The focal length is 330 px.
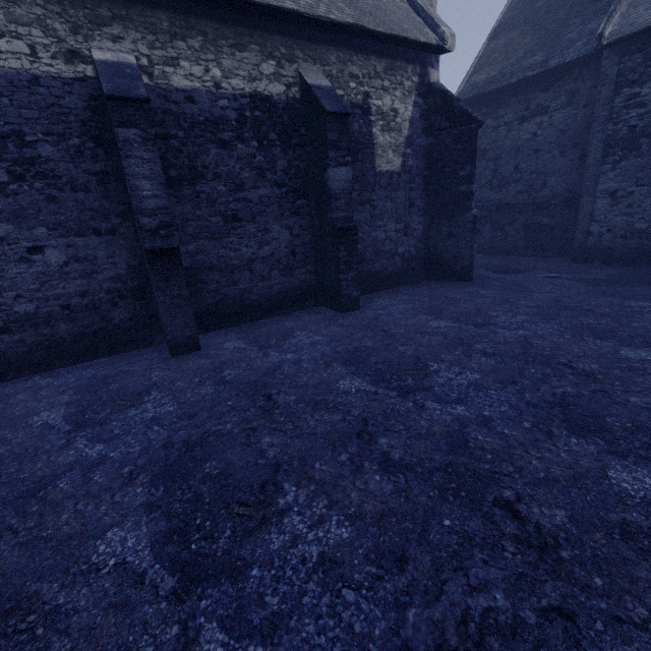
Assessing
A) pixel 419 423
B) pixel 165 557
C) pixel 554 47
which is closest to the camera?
pixel 165 557

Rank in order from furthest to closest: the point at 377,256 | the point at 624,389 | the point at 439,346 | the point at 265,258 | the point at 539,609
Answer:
the point at 377,256 → the point at 265,258 → the point at 439,346 → the point at 624,389 → the point at 539,609

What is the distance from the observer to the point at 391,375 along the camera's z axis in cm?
532

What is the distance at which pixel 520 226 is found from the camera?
48.4ft

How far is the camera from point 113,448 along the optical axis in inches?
163

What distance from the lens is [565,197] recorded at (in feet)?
42.9

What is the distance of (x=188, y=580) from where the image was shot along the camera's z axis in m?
2.51

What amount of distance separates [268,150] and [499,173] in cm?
1194

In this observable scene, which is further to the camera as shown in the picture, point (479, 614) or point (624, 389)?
point (624, 389)

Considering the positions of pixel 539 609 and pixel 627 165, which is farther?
pixel 627 165

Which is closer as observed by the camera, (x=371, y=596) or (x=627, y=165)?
(x=371, y=596)

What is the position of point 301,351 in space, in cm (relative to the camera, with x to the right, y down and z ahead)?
(-49, 53, 661)

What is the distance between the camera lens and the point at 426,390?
4812mm

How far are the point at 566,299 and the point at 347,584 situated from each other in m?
8.88

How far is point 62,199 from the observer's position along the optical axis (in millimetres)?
6234

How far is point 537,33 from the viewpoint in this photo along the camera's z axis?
13.3 metres

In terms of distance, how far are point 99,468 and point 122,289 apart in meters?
4.47

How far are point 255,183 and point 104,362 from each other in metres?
5.34

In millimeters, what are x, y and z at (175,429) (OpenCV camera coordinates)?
(-2027, 1409, 4398)

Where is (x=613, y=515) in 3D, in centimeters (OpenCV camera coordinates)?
(241, 158, 271)

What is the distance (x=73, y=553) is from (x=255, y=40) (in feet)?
31.2

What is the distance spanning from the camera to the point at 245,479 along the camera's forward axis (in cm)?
344

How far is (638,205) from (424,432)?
1258 centimetres
